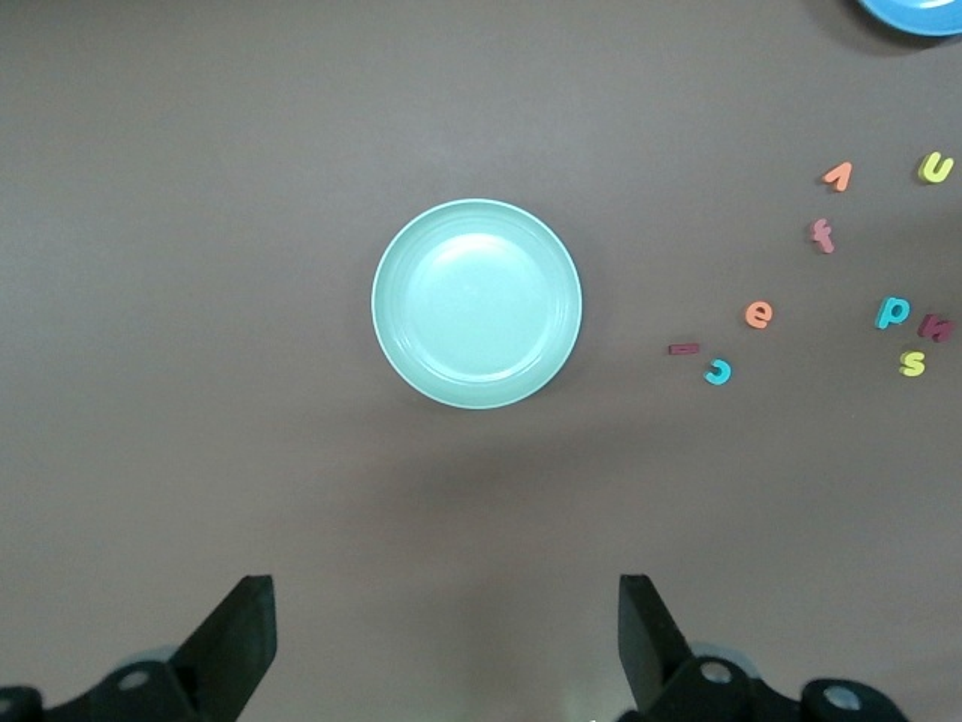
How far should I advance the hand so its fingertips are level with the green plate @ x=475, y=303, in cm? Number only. 41
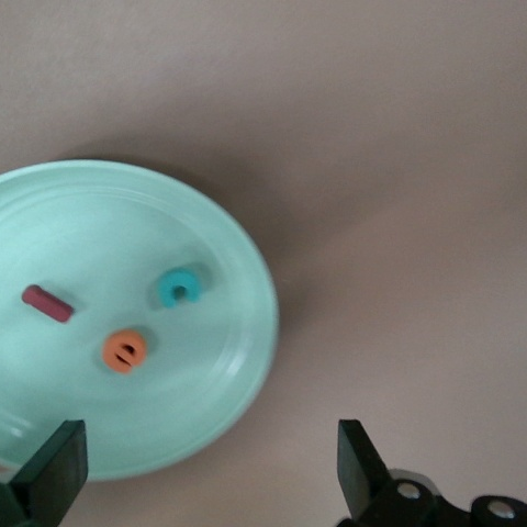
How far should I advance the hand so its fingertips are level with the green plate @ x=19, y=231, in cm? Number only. 6
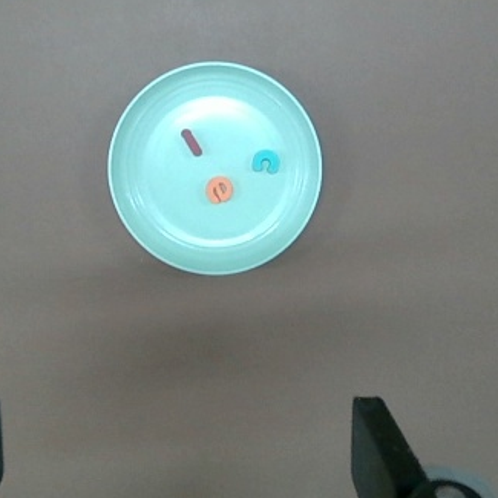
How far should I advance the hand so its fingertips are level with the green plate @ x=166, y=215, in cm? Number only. 41
